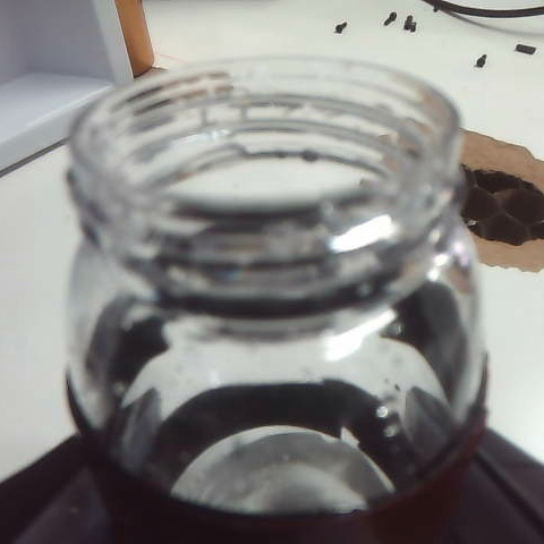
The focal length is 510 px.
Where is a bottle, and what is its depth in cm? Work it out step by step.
Location: (258, 294)
Edge pixels: (69, 300), (477, 300)
Size in the image = 477 - 69 = 408 px
Real size ~ 17.0 cm
Depth = focal length * real size / size in the image = 510 * 17.0 / 408 = 21.2 cm
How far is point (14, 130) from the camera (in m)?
0.276
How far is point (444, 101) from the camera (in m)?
0.285
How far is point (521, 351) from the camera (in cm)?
18.8
